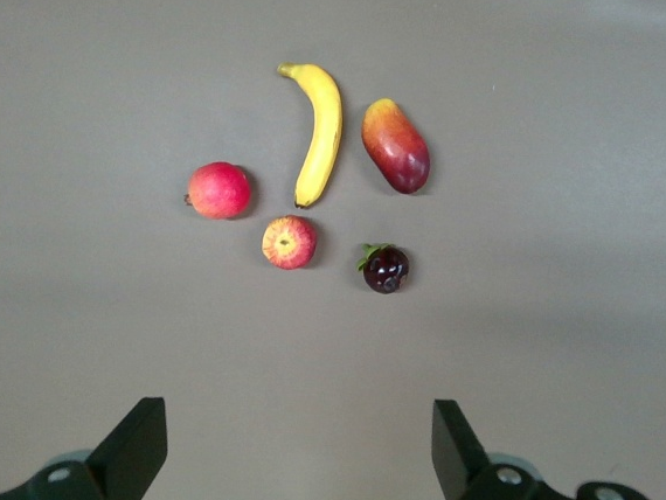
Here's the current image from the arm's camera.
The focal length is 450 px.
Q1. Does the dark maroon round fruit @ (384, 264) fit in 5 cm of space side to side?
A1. No

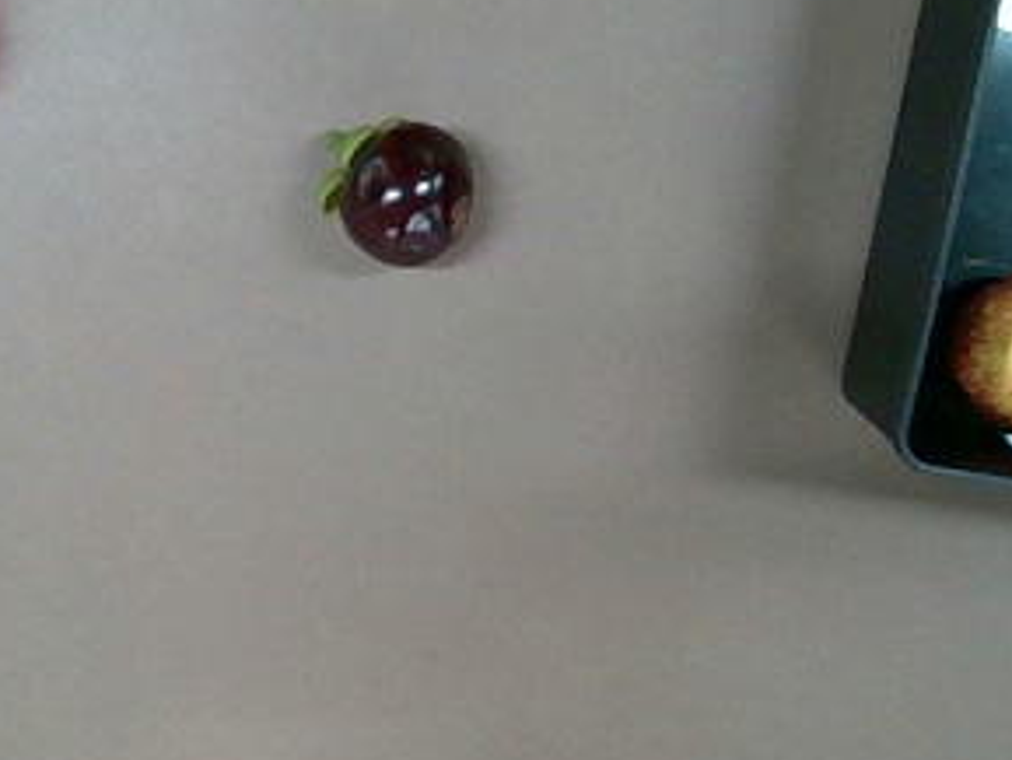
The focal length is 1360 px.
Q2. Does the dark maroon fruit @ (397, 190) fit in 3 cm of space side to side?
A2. No

